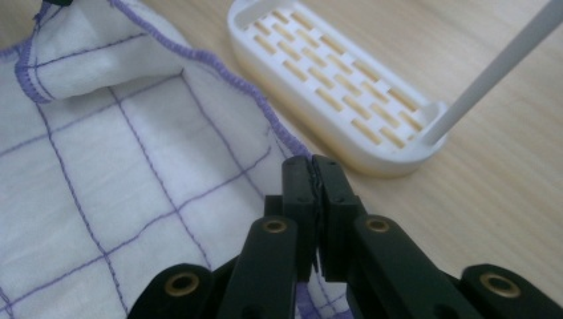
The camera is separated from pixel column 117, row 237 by 161 mm.
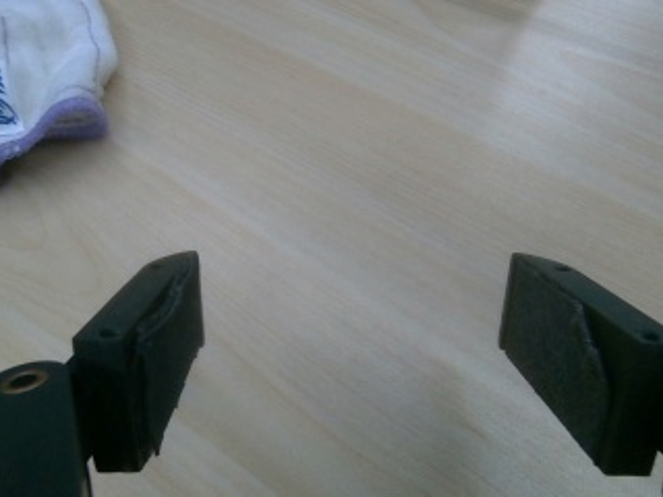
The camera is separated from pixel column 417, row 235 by 154 mm.
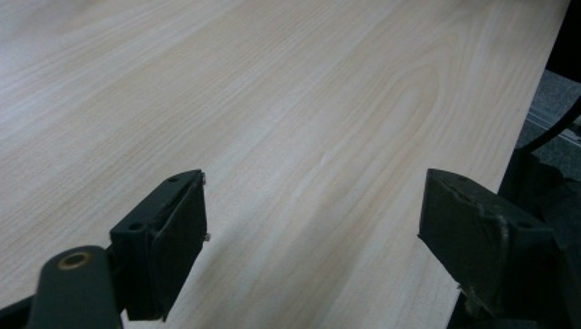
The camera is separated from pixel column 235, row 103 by 158 mm.
